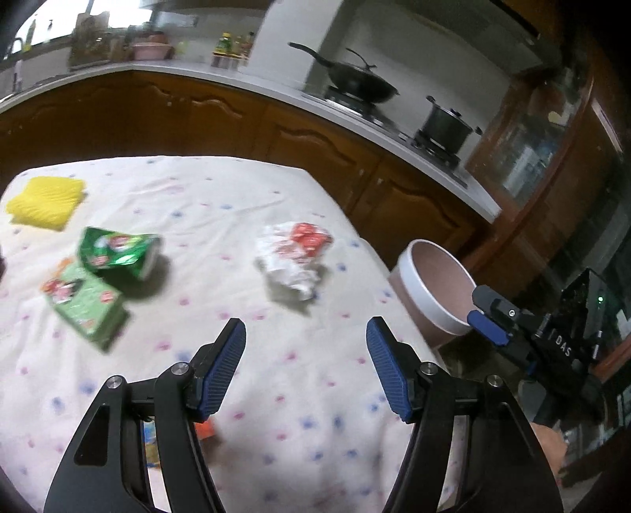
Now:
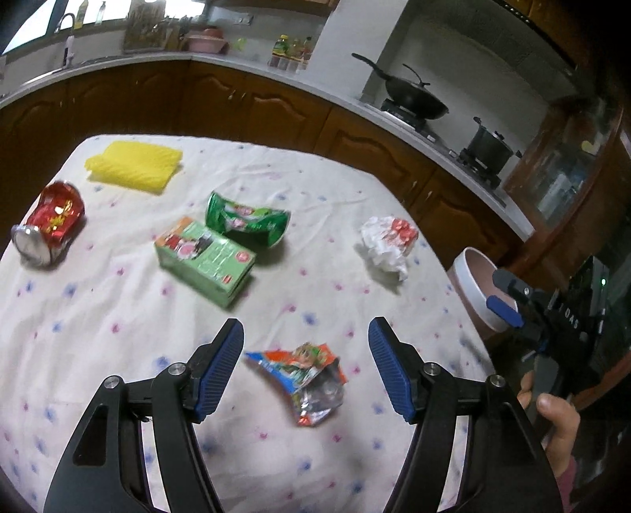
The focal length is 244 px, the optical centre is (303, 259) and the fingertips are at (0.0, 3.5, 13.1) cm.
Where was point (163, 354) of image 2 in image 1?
[56, 395]
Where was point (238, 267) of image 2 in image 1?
[101, 309]
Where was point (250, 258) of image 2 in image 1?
[114, 297]
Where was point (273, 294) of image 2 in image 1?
[146, 331]
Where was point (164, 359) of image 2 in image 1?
[58, 400]
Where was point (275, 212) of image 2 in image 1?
[147, 240]
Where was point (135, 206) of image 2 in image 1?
[40, 246]
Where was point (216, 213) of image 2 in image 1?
[82, 252]
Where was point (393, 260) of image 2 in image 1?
[287, 278]
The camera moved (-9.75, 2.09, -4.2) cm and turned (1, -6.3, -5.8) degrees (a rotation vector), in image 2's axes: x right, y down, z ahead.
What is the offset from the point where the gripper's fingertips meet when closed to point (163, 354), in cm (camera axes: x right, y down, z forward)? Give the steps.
Match in image 1: (56, 395)
Lens distortion: too large to triangulate
Depth by eye ≈ 15.7 cm
Right of the camera ≈ -10.9 cm
Down from the camera ≈ 7.5 cm
From the fingertips = (right, down, depth) − fingertips = (-10.9, 7.5, 15.7) − (0.0, 3.5, 13.1) = (-10.9, 4.0, 2.6) cm
Would closing now pinch that exact spot? no
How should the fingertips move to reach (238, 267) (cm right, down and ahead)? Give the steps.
Match in image 1: (101, 309)
Lens distortion: too large to triangulate
Depth by eye ≈ 20.4 cm
Right of the camera ≈ -5.6 cm
Down from the camera ≈ 0.7 cm
From the fingertips = (right, down, depth) − fingertips = (-5.6, 0.7, 20.4) − (0.0, 3.5, 13.1) = (-5.6, -2.8, 7.3) cm
Would closing now pinch that exact spot? no
